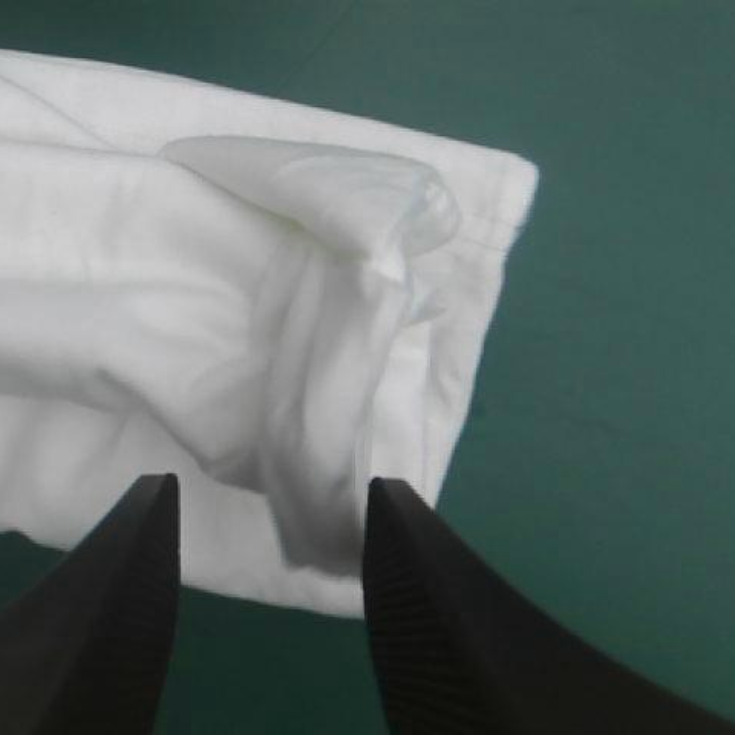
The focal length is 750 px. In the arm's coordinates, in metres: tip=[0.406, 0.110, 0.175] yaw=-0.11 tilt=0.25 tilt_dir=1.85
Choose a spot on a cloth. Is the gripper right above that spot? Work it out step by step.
Cloth: at (66, 276)
Where the gripper would land: (299, 398)
Offset right in the picture ≈ -0.058 m
Offset up in the picture ≈ 0.036 m
Picture right, in the arm's axes = (cos(yaw), sin(yaw)) = (cos(-0.11), sin(-0.11)) = (0.994, -0.110)
Picture up, in the arm's axes = (-sin(yaw), cos(yaw)) = (0.110, 0.994)
Move = offset right × picture right + offset up × picture up = -0.058 × (0.994, -0.110) + 0.036 × (0.110, 0.994) = (-0.054, 0.042) m
Goal = tip + move = (0.406, 0.110) + (-0.054, 0.042) = (0.352, 0.152) m
Distance to move = √((-0.054)² + 0.042²) = 0.068 m
Lined up (within 0.02 m)? 0.068 ≥ 0.02, so no
